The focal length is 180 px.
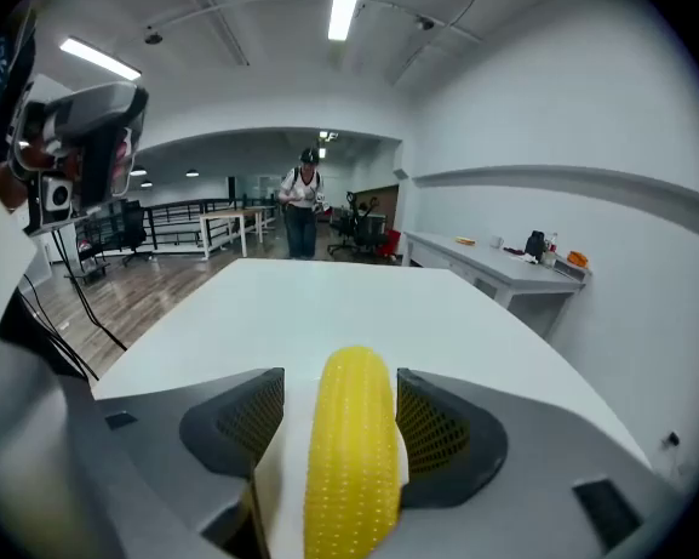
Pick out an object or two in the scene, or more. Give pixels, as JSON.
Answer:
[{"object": "cob", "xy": [353, 454]}, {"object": "plate", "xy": [270, 489]}]

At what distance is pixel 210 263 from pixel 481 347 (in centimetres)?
315.4

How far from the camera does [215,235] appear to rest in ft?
10.416

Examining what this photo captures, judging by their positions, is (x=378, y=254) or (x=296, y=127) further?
(x=378, y=254)

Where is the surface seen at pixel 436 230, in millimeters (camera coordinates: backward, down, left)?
(-2533, -706, -1287)

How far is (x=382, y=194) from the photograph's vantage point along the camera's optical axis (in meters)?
4.473

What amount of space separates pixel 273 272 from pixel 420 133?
3331 millimetres

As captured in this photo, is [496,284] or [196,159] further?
[196,159]

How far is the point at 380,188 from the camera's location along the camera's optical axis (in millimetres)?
4437

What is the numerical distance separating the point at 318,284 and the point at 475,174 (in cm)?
231.5

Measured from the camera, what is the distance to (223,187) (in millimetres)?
4858

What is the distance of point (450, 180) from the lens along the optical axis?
2.128 m

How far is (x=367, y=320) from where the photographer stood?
0.886ft

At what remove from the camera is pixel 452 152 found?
6.110 feet

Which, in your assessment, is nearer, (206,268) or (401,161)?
(206,268)

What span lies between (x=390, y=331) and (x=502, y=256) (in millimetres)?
1170

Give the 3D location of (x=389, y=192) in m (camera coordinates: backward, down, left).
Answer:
(-4.104, -2.077, -0.974)

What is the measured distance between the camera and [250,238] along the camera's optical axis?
3942 mm
